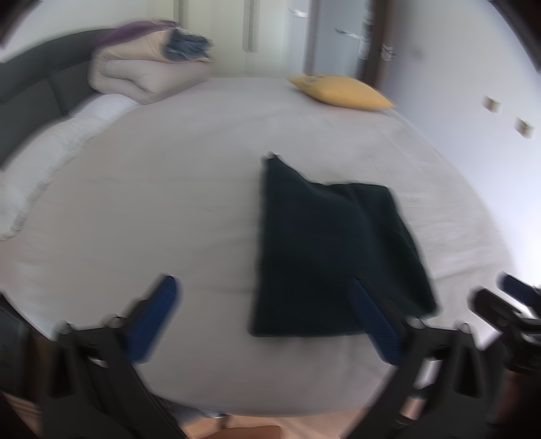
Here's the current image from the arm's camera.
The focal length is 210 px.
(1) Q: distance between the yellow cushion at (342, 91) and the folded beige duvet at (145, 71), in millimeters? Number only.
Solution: 934
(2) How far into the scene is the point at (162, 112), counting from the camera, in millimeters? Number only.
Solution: 737
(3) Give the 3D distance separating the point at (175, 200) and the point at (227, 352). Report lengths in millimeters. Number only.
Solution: 287
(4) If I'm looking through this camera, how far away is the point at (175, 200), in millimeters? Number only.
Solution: 378
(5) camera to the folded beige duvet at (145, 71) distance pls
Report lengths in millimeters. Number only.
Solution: 732
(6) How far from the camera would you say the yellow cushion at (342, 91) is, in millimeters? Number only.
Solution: 699
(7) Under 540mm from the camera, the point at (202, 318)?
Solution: Yes.
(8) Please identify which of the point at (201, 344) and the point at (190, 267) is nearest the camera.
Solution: point at (201, 344)
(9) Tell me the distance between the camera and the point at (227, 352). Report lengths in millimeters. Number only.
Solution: 205
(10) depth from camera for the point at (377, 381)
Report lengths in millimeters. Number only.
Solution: 171
